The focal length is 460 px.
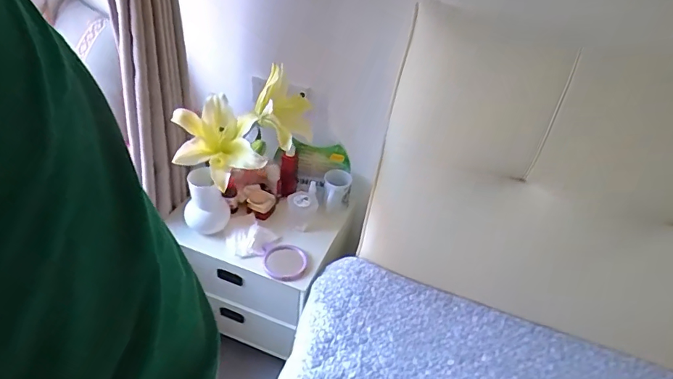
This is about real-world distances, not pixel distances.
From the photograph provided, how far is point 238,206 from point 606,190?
2.862ft

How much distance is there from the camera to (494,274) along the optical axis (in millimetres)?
1074

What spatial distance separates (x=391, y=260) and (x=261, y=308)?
1.210 feet

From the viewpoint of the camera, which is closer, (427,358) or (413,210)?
(427,358)

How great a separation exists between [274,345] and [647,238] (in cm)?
94.4

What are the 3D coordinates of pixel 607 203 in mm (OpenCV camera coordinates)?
(519, 27, 881)

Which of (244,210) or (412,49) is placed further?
(244,210)

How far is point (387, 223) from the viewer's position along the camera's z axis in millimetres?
1221

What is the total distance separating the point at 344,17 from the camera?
2.931 feet

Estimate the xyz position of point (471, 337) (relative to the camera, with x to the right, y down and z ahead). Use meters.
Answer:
(0.291, 0.321, 0.993)

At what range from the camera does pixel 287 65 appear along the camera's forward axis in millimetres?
1197

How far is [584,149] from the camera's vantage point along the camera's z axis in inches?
31.99

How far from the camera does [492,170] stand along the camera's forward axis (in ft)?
3.062

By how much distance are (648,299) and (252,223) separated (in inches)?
36.48

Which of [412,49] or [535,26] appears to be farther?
[412,49]

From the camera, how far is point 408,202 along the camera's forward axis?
1.140 meters

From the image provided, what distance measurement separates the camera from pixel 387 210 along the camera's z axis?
1211 millimetres

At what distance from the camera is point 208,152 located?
888 mm

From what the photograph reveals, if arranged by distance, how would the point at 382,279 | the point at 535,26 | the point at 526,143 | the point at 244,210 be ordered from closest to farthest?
the point at 535,26, the point at 526,143, the point at 382,279, the point at 244,210

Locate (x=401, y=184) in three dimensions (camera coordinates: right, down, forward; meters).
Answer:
(0.161, -0.012, 1.139)

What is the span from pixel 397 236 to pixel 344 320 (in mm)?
292

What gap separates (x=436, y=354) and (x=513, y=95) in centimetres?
55.0

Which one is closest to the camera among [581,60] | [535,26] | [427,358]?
[535,26]
